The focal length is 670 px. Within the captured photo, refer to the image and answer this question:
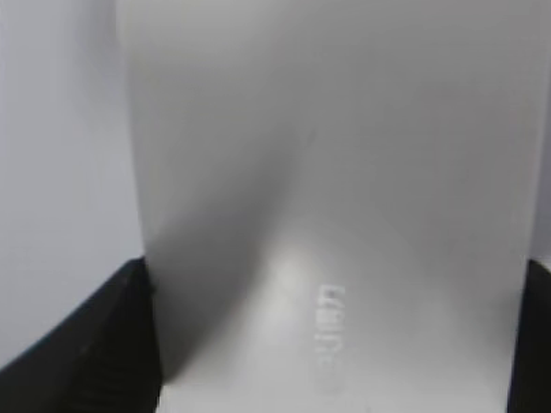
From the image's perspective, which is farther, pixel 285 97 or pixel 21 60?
pixel 21 60

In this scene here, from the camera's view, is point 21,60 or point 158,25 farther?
point 21,60

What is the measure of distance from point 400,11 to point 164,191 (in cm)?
4.6

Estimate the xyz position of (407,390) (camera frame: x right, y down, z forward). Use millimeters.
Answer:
(23, 33, 120)

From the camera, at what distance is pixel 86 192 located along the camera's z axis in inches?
6.22

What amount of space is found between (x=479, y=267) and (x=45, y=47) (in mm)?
96

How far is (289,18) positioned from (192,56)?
0.60 inches

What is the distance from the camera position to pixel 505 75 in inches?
3.69

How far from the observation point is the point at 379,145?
100 mm

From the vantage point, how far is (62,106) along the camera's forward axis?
147 millimetres

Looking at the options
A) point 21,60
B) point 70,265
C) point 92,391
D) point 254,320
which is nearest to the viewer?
point 92,391

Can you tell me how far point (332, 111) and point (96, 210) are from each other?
0.080m

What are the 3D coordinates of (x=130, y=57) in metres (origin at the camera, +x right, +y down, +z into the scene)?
(-0.021, -0.022, 0.101)

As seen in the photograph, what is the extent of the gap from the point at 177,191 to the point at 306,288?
0.026 m

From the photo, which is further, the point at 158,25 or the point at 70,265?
the point at 70,265

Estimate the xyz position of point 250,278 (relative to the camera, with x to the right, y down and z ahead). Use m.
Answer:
(-0.004, 0.012, 0.112)

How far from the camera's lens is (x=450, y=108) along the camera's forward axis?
0.316 feet

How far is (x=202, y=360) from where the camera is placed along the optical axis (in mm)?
120

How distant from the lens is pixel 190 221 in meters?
0.109

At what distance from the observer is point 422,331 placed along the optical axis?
0.372 ft

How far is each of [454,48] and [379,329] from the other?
1.93 inches

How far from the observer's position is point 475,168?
10.1 centimetres

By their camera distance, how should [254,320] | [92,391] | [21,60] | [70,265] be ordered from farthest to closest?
1. [70,265]
2. [21,60]
3. [254,320]
4. [92,391]
